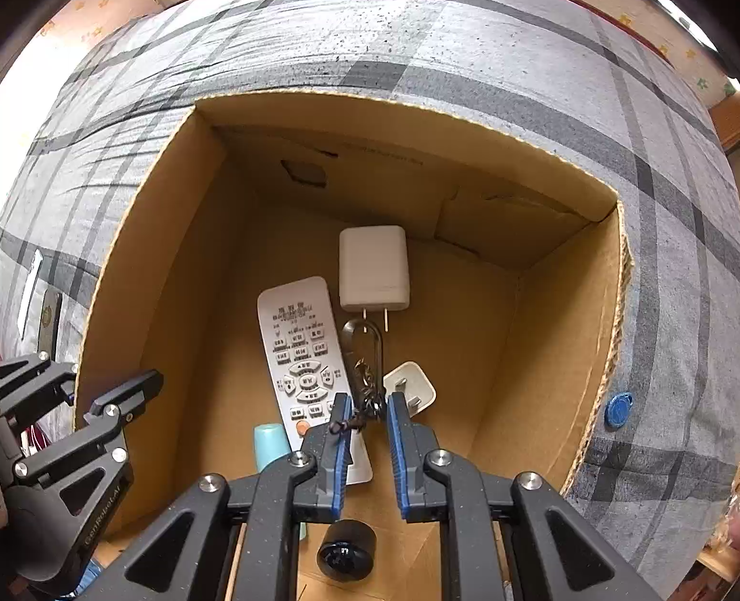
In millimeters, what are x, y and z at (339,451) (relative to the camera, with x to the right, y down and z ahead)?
(-9, 45, 80)

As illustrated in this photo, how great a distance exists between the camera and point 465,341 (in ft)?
0.61

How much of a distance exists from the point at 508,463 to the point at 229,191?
0.744 feet

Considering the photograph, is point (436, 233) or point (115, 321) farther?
point (436, 233)

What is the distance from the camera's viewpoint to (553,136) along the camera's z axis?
0.688 feet

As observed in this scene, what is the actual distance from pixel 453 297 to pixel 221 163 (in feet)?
0.57

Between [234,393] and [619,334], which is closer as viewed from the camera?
[619,334]

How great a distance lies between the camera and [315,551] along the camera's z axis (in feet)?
0.54

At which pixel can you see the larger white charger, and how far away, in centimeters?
(374, 276), 17.5 centimeters

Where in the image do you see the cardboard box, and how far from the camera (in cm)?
(149,262), 12.6 cm

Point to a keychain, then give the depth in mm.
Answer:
(368,367), 171 mm

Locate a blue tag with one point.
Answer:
[618,409]

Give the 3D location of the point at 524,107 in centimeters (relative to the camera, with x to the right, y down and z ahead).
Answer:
(15.1, -19.6, 21.8)

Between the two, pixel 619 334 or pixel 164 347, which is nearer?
pixel 619 334

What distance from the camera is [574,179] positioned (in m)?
0.09

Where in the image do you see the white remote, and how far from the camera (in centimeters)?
[303,358], 17.2 centimeters

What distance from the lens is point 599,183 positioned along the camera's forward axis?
0.278 ft

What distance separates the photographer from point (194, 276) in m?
0.17

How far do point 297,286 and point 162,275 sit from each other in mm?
84

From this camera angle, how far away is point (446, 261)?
196 mm

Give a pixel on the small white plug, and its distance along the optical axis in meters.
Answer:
[412, 389], 0.157 meters

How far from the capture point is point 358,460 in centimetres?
16.4

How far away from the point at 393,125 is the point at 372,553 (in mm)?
236
